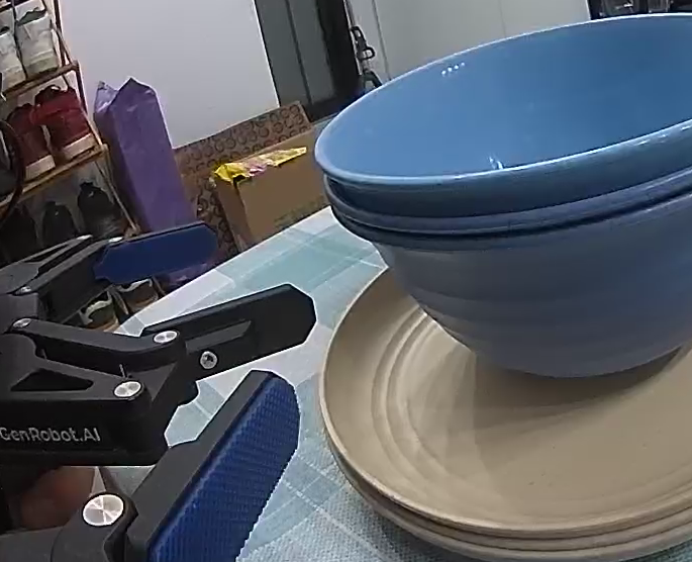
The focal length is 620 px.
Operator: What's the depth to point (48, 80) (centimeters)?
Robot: 128.3 centimeters
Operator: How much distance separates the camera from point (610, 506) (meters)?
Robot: 0.163 meters
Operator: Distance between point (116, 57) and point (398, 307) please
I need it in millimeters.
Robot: 1628 millimeters
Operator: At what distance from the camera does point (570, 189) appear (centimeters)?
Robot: 12.5 centimeters
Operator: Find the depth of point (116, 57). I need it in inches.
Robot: 63.7 inches
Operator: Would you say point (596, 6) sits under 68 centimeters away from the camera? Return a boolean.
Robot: false
